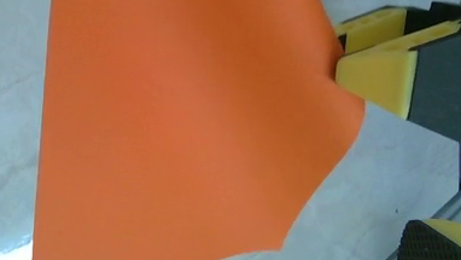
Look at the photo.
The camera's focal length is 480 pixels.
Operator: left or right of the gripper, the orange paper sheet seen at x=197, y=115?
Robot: right
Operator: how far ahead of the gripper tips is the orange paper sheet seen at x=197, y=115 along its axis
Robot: 6.7 inches
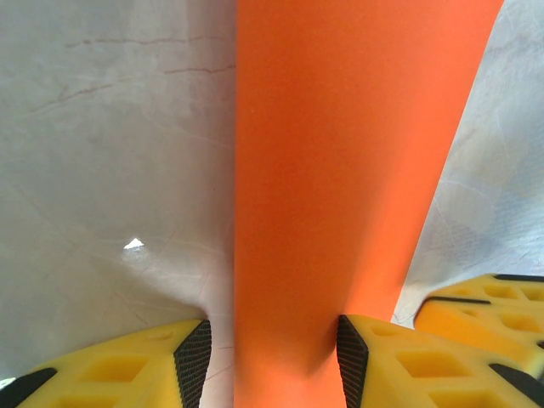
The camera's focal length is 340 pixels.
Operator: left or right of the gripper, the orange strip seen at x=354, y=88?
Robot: right
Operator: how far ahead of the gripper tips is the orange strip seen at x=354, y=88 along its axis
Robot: 0.4 inches
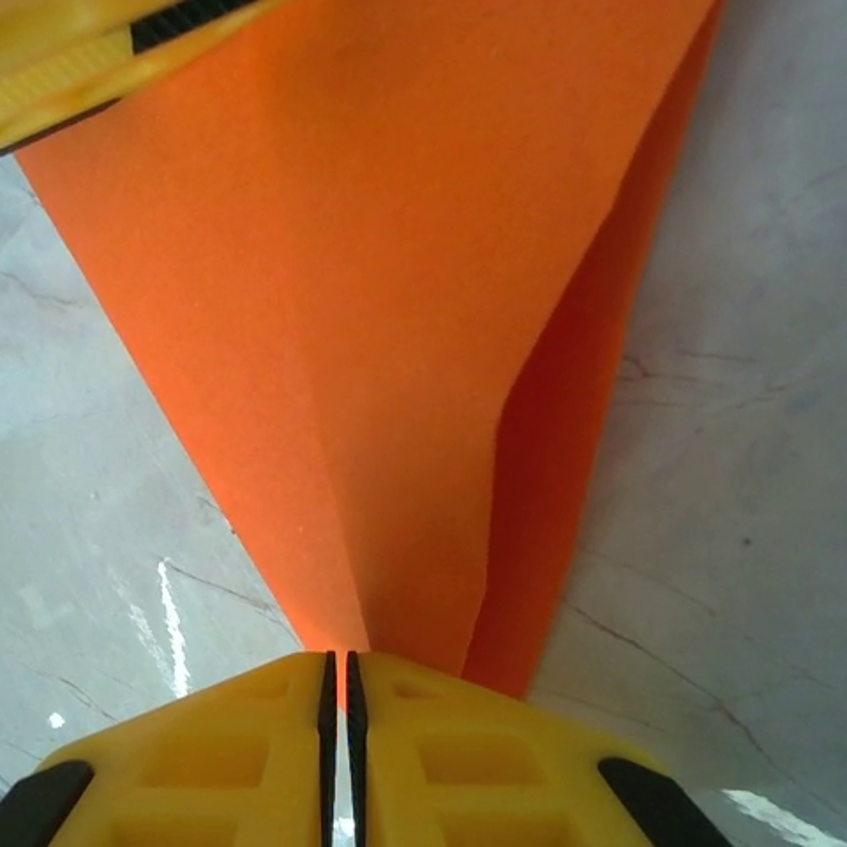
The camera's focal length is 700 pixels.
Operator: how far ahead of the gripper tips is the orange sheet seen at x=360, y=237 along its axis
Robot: 0.3 inches
